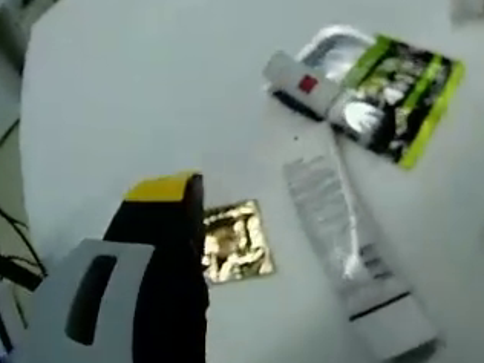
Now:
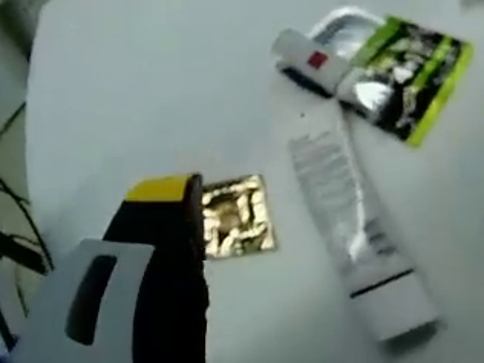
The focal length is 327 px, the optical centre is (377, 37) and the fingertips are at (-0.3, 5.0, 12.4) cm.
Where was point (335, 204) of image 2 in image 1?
[330, 230]
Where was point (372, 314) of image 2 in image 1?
[372, 335]
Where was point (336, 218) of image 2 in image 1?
[332, 242]
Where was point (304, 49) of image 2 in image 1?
[294, 73]
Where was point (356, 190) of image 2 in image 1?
[349, 216]
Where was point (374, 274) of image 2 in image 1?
[372, 298]
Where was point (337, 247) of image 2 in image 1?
[335, 269]
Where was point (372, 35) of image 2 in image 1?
[363, 55]
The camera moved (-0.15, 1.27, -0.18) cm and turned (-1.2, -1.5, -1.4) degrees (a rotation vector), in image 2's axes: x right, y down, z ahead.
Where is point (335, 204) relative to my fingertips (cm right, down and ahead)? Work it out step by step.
Match in image 1: (330, 230)
Lens distortion: too large to triangulate
Depth ~ 18.5 cm
Right of the camera ~ -2.7 cm
Down from the camera ~ 10.5 cm
Offset = (right, down, depth) - fingertips = (-2.7, 10.5, 18.5) - (-0.3, 5.0, 12.4) = (-2.4, 5.5, 6.1) cm
Between the fingers? no
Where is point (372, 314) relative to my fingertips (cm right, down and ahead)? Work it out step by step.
Match in image 1: (372, 335)
Lens distortion: too large to triangulate
Depth ~ 12.9 cm
Right of the camera ~ -0.2 cm
Down from the camera ~ 14.9 cm
Offset = (right, down, depth) - fingertips = (-0.2, 14.9, 12.9) - (-0.3, 5.0, 12.4) = (0.1, 9.9, 0.5) cm
Between the fingers? no
